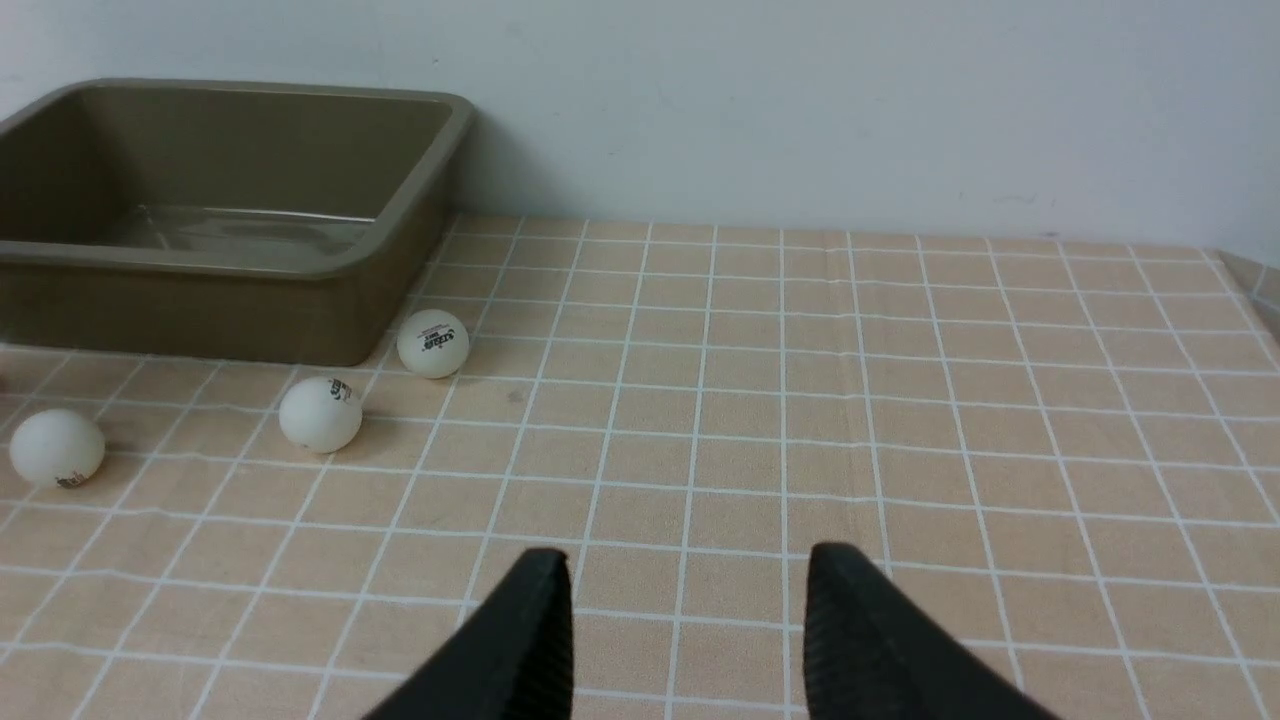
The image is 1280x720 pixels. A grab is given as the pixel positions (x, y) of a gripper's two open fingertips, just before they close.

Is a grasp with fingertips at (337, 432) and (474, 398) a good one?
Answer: No

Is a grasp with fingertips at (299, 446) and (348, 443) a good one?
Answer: No

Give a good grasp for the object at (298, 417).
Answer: [[251, 443], [400, 435]]

